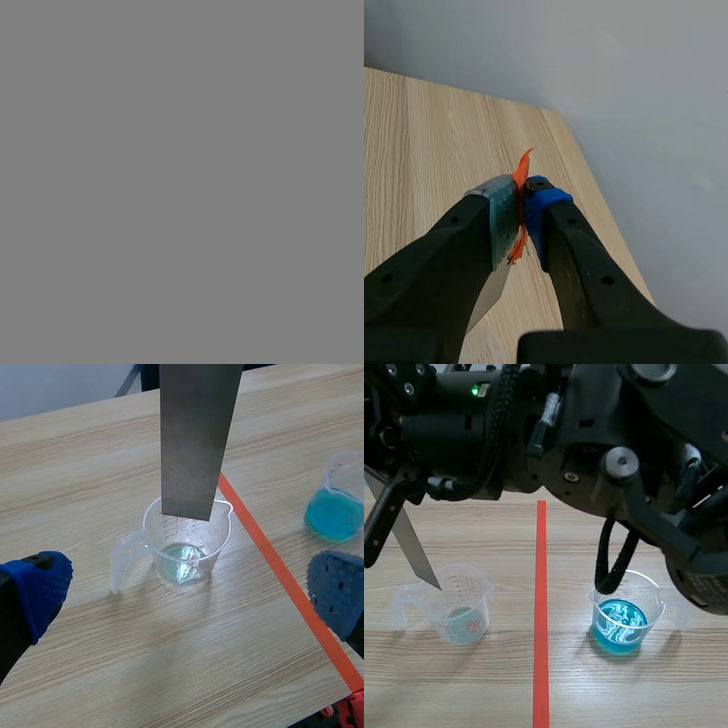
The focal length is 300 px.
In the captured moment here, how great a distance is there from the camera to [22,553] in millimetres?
382

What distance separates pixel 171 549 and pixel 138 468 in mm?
161

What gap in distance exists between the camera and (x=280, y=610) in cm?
36.3

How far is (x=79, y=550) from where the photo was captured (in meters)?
0.391

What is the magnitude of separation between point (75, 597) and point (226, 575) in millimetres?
190

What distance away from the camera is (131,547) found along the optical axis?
1.028 ft

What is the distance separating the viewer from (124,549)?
31.3 cm

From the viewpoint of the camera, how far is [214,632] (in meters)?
0.344

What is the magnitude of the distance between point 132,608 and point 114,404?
41.2 centimetres

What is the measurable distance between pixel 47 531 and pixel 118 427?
9.46 inches

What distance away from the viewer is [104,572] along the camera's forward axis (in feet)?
1.233

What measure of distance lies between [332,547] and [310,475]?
0.446 ft

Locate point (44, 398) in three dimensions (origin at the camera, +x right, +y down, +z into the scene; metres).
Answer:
(-0.487, -0.523, 1.031)

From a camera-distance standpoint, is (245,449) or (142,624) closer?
(142,624)

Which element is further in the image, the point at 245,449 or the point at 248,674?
the point at 245,449

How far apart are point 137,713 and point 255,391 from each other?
607 millimetres

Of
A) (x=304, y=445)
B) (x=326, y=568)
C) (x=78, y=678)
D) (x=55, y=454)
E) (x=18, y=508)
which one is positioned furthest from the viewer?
(x=304, y=445)

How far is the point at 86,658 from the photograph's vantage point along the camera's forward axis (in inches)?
12.53

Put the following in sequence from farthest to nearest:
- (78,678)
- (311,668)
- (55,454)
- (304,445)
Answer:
(304,445), (55,454), (311,668), (78,678)

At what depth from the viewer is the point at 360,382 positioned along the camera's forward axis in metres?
0.648

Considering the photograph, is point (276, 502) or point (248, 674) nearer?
point (248, 674)

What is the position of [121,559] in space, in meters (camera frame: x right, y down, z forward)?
(-0.067, 0.015, 0.326)

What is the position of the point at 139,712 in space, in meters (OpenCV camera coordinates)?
(-0.044, 0.169, 0.295)
